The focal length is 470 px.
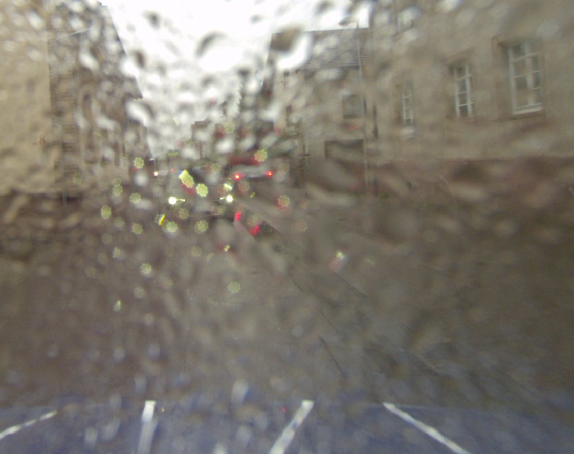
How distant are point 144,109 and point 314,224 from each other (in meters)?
26.0

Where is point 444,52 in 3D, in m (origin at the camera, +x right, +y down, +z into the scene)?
(3.63, -4.28, 12.53)

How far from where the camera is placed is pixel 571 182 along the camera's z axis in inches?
365

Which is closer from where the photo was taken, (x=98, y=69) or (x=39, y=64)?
(x=39, y=64)

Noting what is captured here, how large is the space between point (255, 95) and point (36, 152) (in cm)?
2643

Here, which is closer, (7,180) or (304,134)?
(7,180)

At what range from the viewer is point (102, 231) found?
11586 mm

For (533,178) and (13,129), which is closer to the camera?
(13,129)

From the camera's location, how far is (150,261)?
7953 millimetres

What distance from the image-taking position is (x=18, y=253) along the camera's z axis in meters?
9.03

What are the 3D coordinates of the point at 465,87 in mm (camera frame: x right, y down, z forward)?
(4077, -3422, 12649)

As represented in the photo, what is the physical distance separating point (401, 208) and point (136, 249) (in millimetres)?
8139

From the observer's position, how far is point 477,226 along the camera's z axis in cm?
1089

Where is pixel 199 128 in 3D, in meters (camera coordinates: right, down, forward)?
(-14.82, -16.37, 76.68)

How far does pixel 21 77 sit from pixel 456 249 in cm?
896

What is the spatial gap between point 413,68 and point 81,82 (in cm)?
920

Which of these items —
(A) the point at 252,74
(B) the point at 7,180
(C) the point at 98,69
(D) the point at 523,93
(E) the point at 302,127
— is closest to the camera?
(B) the point at 7,180

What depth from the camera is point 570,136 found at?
9.22 meters

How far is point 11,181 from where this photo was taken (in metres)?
8.97

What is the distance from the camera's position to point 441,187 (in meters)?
13.3

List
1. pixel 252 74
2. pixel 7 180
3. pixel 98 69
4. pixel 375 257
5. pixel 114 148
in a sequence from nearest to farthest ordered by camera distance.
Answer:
pixel 375 257 < pixel 7 180 < pixel 98 69 < pixel 114 148 < pixel 252 74

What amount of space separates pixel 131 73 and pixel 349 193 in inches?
385

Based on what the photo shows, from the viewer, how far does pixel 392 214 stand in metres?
13.5
